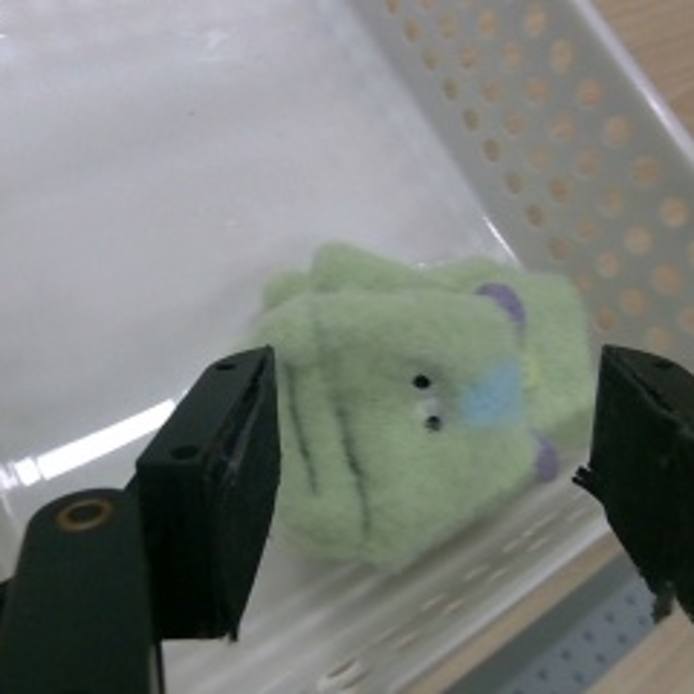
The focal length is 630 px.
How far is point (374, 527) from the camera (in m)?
0.149
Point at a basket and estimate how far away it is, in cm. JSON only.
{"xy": [65, 166], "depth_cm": 20.7}
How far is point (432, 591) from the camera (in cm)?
19.2
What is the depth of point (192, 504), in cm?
6.8
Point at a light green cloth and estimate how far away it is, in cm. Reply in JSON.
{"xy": [438, 391], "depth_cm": 15.6}
